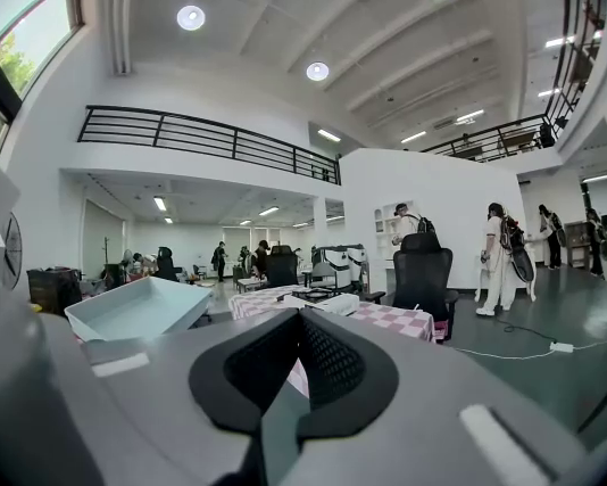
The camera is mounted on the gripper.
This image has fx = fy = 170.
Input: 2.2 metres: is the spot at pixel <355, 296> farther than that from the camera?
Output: No
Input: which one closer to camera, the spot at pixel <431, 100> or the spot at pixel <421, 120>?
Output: Should be the spot at pixel <431, 100>.
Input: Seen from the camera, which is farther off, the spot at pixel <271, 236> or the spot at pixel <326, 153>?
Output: The spot at pixel <271, 236> is deeper.
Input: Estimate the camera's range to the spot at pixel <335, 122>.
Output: 5.34 metres, roughly.
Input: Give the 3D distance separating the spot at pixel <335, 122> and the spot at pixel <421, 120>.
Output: About 4.28 metres apart.
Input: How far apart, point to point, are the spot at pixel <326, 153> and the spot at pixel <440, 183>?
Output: Roughly 5.23 metres.
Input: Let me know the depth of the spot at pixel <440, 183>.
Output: The camera is 2.78 metres from the spot at pixel <440, 183>.
